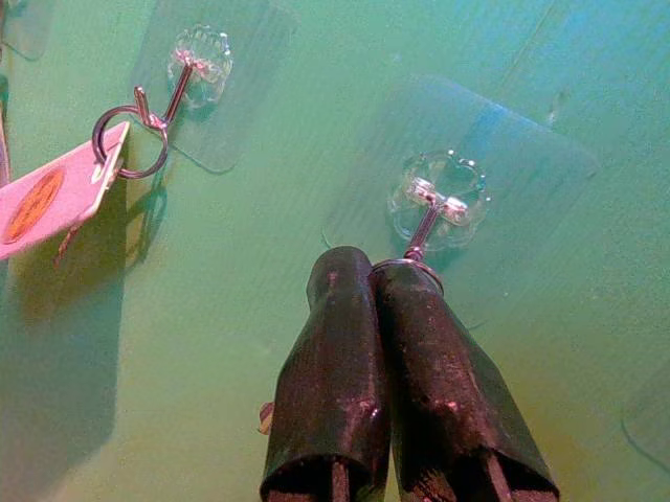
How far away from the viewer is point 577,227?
10.9cm

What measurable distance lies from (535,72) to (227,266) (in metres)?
0.115

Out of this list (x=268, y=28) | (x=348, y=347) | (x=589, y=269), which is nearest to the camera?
(x=348, y=347)

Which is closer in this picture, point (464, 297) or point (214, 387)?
point (464, 297)

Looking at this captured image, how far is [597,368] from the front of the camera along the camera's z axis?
11.0 centimetres

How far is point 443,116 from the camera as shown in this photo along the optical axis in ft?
0.392

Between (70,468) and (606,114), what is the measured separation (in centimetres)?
25.3

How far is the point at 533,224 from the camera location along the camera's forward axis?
113 millimetres

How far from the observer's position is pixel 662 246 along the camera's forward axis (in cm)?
10.3

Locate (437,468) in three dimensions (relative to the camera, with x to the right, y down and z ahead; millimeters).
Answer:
(14, 31, 58)

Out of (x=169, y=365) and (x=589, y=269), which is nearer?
(x=589, y=269)

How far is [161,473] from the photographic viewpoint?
0.570 feet

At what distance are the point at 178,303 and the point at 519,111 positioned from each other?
13.4cm

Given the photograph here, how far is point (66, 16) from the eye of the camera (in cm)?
17.4

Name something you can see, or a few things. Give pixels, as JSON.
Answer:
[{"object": "metal key ring", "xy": [416, 266]}]

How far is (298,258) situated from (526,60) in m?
0.089

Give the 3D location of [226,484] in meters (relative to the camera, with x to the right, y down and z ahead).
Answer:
(-0.041, 0.092, 0.162)

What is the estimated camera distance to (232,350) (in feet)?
0.508
